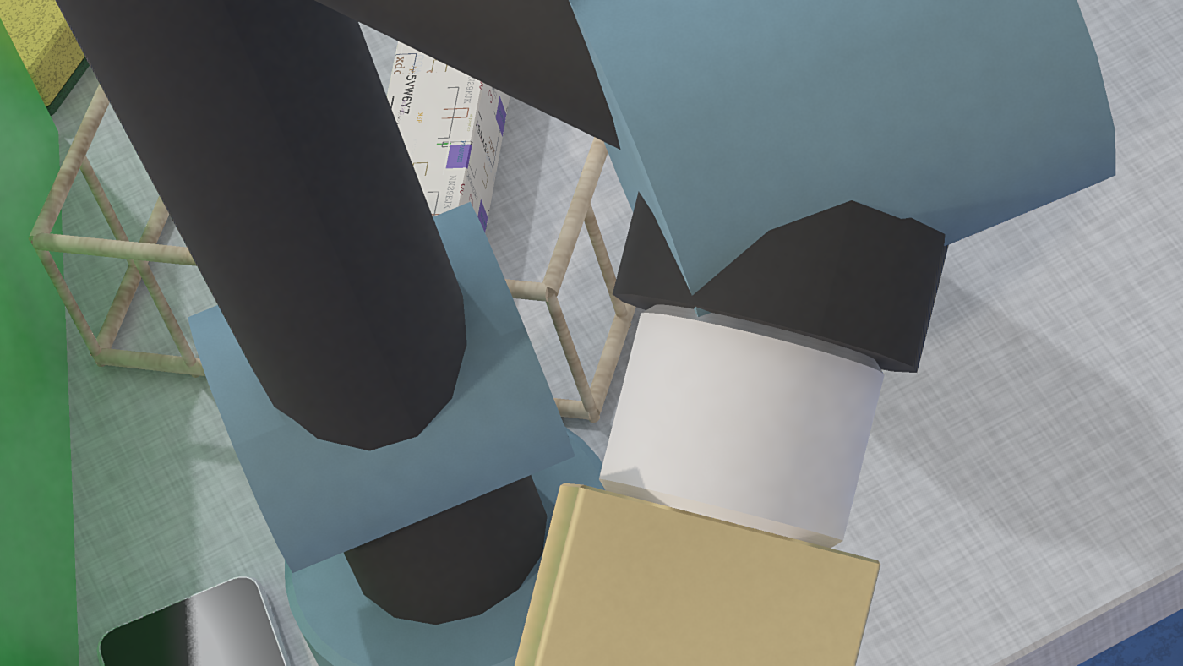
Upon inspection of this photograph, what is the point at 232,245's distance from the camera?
1156mm

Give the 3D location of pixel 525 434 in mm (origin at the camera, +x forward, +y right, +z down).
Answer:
(1324, -25, 38)

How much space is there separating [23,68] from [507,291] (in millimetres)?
415

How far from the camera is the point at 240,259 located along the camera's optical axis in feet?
3.824

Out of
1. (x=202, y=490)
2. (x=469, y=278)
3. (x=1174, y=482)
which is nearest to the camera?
(x=469, y=278)

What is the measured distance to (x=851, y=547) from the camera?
1440 millimetres

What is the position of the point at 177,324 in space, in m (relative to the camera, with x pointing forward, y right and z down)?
(1.542, -0.181, -0.004)

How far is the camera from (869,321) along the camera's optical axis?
35.33 inches

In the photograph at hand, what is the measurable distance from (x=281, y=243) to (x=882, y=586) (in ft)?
1.226

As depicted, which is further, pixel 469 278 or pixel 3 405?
pixel 3 405

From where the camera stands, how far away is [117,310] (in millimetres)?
1591

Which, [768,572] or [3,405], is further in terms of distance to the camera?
[3,405]

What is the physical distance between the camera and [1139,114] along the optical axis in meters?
1.545

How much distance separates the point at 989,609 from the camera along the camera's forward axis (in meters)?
1.407

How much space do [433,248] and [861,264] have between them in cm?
37.2

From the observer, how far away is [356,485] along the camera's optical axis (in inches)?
51.82

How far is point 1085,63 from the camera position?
888mm

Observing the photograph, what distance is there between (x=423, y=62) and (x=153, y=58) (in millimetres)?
566

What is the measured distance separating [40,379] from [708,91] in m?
0.713

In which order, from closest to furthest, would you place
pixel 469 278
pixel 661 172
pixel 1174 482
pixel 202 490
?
pixel 661 172 < pixel 469 278 < pixel 1174 482 < pixel 202 490

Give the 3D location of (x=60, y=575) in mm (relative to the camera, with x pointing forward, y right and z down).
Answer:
(1491, -225, 102)

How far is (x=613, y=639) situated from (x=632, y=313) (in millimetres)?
639

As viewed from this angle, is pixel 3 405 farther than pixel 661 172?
Yes
